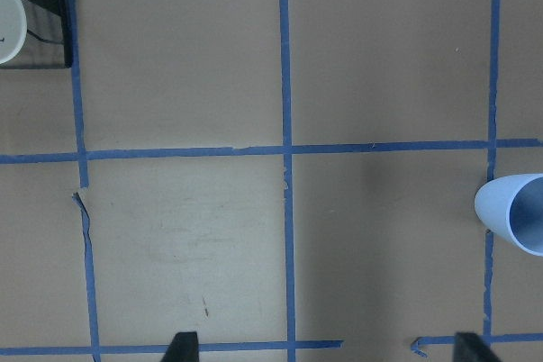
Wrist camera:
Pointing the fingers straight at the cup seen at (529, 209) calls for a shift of 263 mm right and 4 mm up.
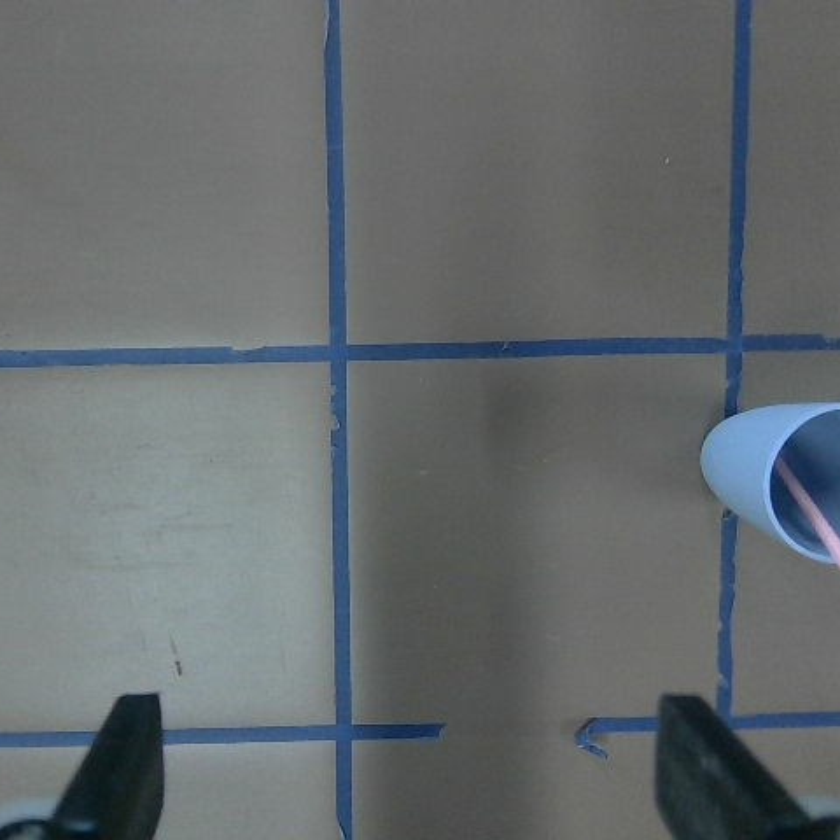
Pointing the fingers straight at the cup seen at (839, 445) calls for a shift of 265 mm right and 14 mm up.
